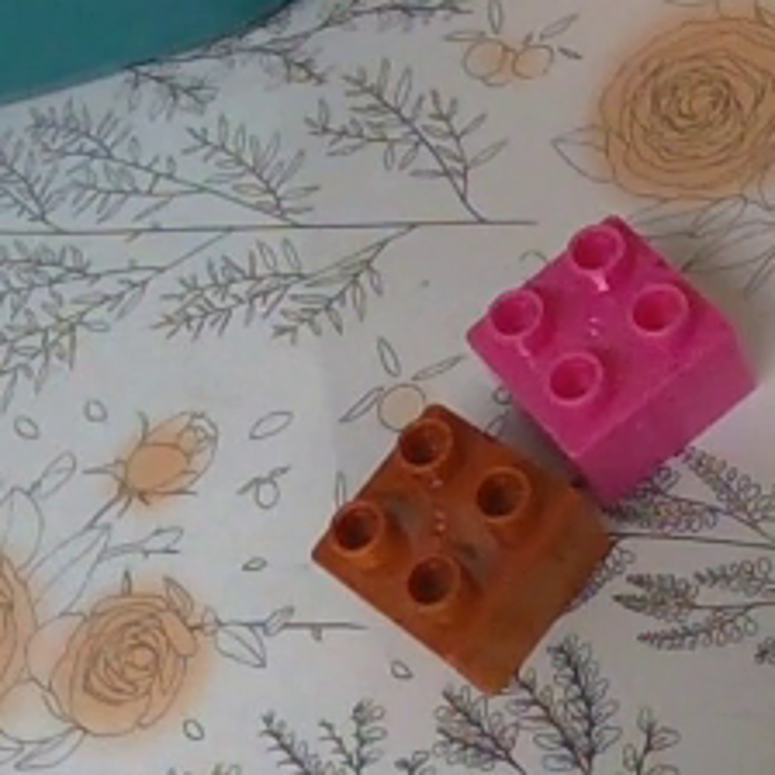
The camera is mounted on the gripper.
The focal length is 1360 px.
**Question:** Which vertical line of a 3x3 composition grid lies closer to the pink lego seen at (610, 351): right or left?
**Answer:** right

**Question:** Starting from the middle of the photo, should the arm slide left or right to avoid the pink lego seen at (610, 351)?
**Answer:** left

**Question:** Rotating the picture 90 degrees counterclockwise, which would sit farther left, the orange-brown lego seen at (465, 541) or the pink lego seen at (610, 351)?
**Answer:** the pink lego

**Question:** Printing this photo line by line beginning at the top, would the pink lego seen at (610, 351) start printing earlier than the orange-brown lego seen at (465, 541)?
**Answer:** yes

